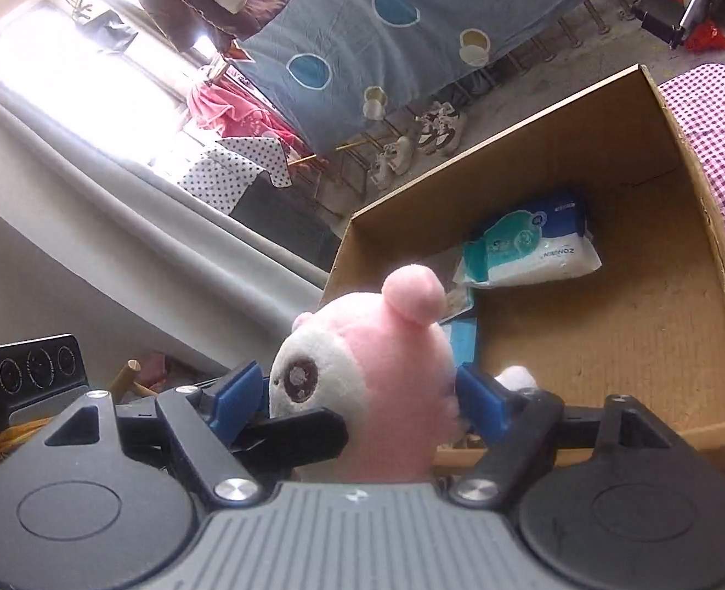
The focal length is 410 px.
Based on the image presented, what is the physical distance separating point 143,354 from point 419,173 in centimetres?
148.4

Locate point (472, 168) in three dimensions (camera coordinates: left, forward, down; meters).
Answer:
(-0.111, 0.389, -0.126)

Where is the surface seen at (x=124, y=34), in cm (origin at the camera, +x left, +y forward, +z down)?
(130.0, 162.3, -140.9)

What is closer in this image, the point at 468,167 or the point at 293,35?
the point at 468,167

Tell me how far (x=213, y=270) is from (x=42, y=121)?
33.32 inches

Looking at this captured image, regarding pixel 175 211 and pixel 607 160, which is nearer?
pixel 607 160

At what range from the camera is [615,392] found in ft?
0.855

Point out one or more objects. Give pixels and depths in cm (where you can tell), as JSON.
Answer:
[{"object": "plush toy", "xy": [379, 377]}, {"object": "teal wipes pack", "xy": [532, 245], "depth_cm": 35.2}, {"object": "cardboard box", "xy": [516, 157], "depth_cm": 35.6}]

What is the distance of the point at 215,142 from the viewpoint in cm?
170.1

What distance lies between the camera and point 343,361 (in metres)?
0.143

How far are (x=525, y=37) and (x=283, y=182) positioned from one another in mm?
1281

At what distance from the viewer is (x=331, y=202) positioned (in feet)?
7.635

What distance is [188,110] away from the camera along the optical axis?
2.269 meters

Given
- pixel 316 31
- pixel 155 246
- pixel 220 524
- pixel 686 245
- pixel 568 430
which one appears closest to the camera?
pixel 220 524

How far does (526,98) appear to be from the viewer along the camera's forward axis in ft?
4.928

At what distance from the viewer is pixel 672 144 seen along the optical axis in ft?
0.915

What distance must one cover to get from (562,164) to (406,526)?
370mm

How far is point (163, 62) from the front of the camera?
85.63 inches
